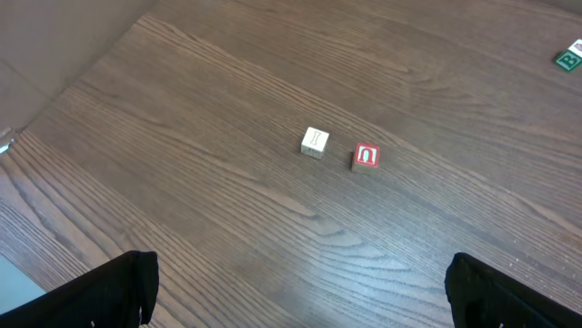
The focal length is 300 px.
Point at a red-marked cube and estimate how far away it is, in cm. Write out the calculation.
Position in the image: (366, 154)
Edge pixels: (354, 156), (379, 160)
Span in pixels = sqrt((379 - 354)**2 + (160 - 156)**2) = 25 px
Physical span ~ 3.3 cm
Distance from the camera = focal length * physical span / span in pixels = 300 * 3.3 / 25 = 39.6 cm
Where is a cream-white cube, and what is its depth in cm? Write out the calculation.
Position in the image: (316, 137)
Edge pixels: (310, 155), (318, 131)
Span in pixels = sqrt((318 - 310)**2 + (155 - 131)**2) = 25 px
Physical span ~ 3.5 cm
Distance from the camera = focal length * physical span / span in pixels = 300 * 3.5 / 25 = 42.0 cm
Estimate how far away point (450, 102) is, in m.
0.450
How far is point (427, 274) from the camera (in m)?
0.362
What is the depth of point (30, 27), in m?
0.404
